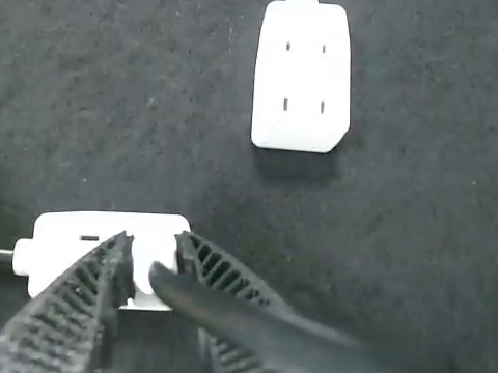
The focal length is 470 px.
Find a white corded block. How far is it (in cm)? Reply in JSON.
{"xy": [301, 114], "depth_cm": 15.1}
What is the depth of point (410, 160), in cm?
16.5
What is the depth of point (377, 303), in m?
0.16
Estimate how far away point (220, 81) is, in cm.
17.5
